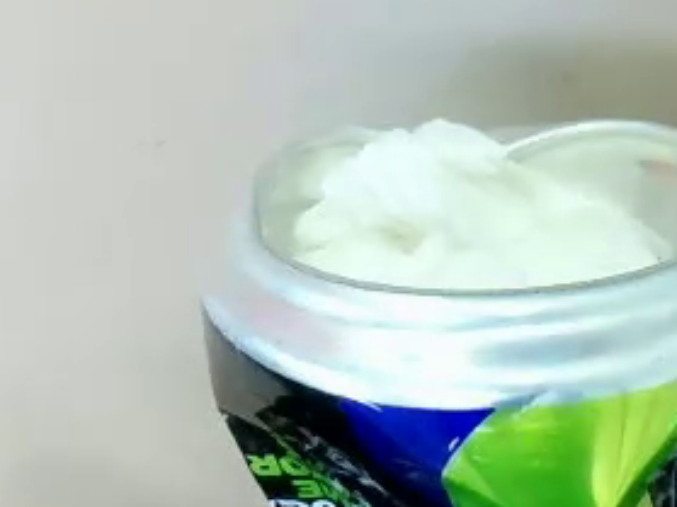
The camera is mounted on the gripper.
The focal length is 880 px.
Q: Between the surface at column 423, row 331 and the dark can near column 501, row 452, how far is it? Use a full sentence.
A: A string stretched from the dark can near column 501, row 452 to the surface at column 423, row 331 would measure 16 millimetres.
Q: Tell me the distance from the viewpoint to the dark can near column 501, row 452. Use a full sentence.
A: Looking through the camera, the dark can near column 501, row 452 is about 95 millimetres away.
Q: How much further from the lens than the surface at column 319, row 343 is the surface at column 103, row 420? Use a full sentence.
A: The depth offset of the surface at column 103, row 420 relative to the surface at column 319, row 343 is 98 millimetres.
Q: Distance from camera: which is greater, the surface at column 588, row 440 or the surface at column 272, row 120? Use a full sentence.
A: When the surface at column 588, row 440 and the surface at column 272, row 120 are compared by camera distance, the farther is the surface at column 272, row 120.
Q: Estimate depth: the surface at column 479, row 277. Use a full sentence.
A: The surface at column 479, row 277 is at a depth of 103 millimetres.
